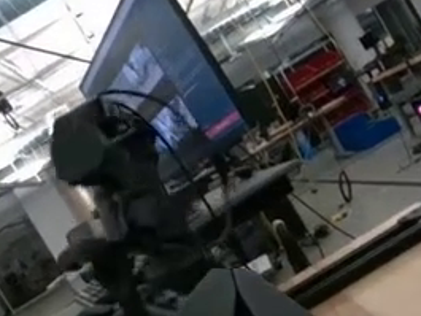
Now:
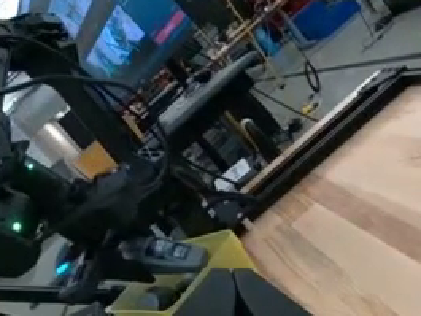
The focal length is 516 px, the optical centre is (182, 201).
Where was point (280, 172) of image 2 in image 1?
[309, 285]
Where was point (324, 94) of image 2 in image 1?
[355, 206]
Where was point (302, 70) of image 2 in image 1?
[336, 179]
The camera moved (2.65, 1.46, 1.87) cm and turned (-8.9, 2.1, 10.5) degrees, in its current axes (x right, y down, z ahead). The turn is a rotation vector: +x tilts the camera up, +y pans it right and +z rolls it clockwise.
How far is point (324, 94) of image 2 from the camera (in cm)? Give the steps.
Match in image 1: (355, 206)
Lens distortion: small
Without the rotation = (355, 206) rotated by (8.9, -2.1, -10.5) degrees = (327, 96)
Parallax in x = 327 - 324 = 3 px, too small to triangulate
Estimated depth ≈ 483.5 cm
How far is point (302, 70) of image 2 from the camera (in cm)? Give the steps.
Match in image 1: (336, 179)
Lens distortion: small
Without the rotation = (336, 179) rotated by (8.9, -2.1, -10.5) degrees = (305, 72)
Parallax in x = 305 - 302 = 3 px, too small to triangulate
Estimated depth ≈ 570.1 cm
